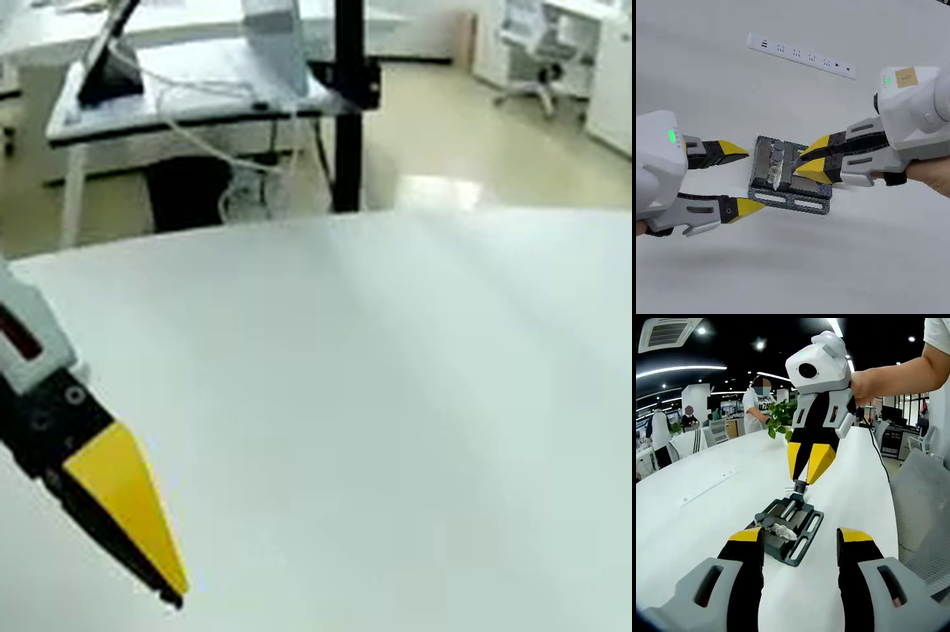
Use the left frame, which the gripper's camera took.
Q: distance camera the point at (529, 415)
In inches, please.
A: 17.9 in
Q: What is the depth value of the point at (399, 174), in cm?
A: 269.6 cm
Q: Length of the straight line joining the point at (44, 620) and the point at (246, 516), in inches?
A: 4.8 in
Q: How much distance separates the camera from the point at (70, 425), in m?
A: 0.175 m
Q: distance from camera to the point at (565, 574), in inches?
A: 13.6 in
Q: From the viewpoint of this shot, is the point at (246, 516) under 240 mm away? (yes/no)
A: No
